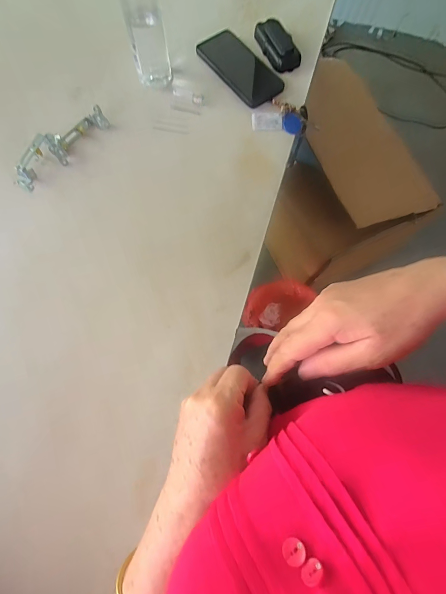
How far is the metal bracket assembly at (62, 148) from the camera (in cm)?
46.7
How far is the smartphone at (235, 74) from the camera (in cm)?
52.1
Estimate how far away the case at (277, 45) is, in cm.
53.2
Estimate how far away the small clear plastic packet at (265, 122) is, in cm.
49.7
